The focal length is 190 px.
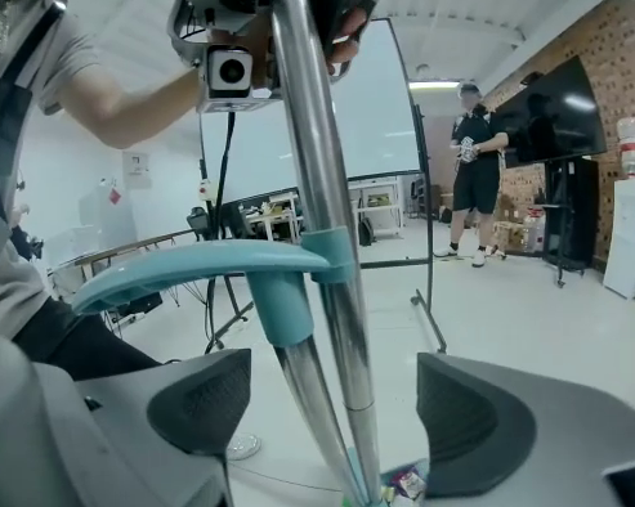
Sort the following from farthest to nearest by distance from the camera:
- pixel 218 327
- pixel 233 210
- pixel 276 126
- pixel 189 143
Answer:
1. pixel 189 143
2. pixel 233 210
3. pixel 218 327
4. pixel 276 126

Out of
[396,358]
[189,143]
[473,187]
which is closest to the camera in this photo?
[396,358]

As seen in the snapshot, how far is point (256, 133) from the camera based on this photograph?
935 millimetres

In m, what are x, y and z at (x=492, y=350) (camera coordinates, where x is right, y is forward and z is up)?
(0.812, 0.647, -0.451)

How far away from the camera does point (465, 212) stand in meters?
1.678

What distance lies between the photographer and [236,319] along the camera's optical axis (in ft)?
4.174

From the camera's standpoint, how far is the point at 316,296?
160.6 cm

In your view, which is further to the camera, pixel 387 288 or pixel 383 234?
pixel 383 234

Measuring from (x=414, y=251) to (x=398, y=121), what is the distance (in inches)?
75.57

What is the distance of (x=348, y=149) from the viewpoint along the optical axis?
0.847 meters

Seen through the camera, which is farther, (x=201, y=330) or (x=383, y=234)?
(x=383, y=234)

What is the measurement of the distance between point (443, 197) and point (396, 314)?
14.322 feet

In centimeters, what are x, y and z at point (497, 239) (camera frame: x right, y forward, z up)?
(207.5, 173.7, 17.7)

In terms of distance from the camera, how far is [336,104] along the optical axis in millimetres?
804

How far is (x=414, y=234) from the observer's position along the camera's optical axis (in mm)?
3417

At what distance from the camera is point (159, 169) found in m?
3.193

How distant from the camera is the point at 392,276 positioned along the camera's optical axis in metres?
1.758

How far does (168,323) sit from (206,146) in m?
1.517

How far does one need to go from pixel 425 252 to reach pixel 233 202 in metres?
2.190

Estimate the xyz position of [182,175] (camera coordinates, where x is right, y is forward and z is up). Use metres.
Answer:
(-2.895, 3.593, 1.675)

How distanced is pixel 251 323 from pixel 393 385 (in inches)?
40.38

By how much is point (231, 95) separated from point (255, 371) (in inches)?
41.47

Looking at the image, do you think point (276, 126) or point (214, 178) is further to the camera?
point (214, 178)
